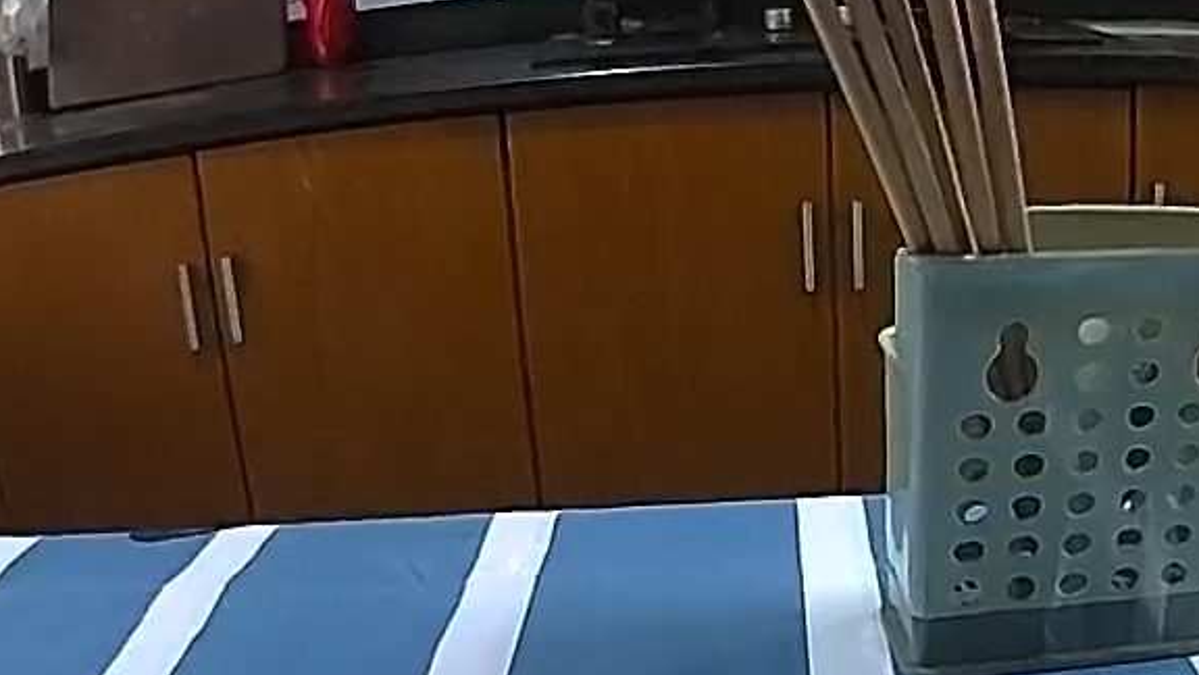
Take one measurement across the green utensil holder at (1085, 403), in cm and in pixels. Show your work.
True size ≈ 15.6 cm
Edges: (1095, 207), (1095, 661)
Apparent size = 661 - 207 = 454 px
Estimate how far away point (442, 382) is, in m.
1.54
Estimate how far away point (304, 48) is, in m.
1.84
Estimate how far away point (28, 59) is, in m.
1.76
